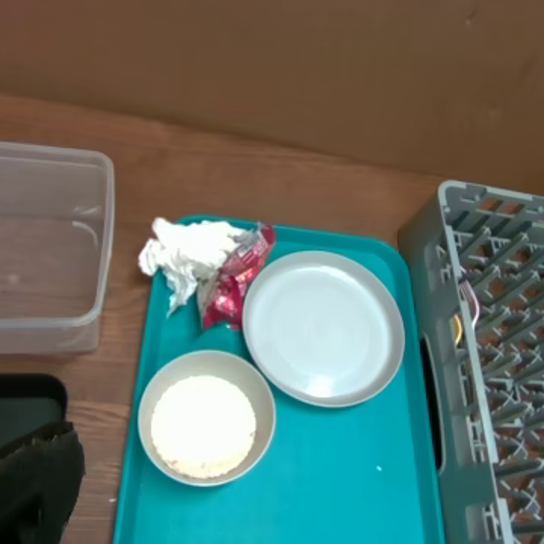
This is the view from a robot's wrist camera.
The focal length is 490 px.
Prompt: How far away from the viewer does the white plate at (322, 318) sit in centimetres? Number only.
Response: 56.6

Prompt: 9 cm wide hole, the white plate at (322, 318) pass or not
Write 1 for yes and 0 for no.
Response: 0

